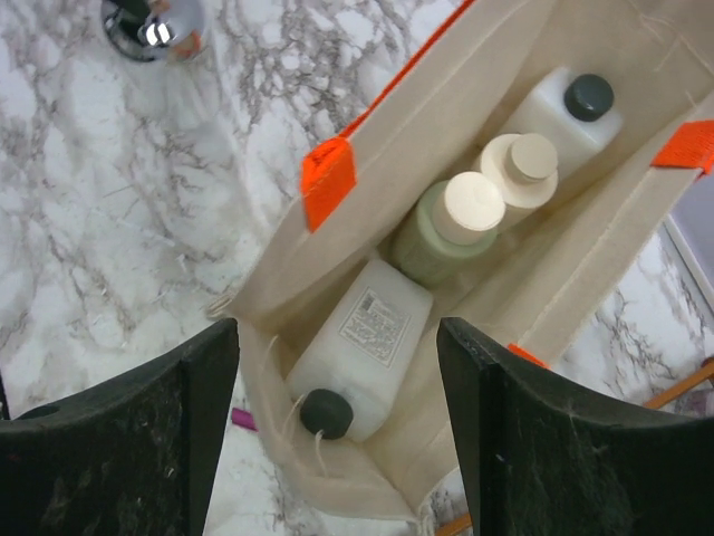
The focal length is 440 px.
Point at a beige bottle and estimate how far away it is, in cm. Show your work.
Position in the image: (519, 162)
Edges: (505, 135), (535, 209)
Size in pixels = sqrt((535 - 505)**2 + (209 - 135)**2) = 80 px
Actual size ~ 6.8 cm
Distance from the camera = focal length * actual size / size in pixels = 440 * 6.8 / 80 = 37.4 cm
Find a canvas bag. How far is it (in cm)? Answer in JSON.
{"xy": [529, 293], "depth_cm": 26.9}
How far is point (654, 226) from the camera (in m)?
0.23
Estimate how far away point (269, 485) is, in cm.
39.7
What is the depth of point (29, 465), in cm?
5.2
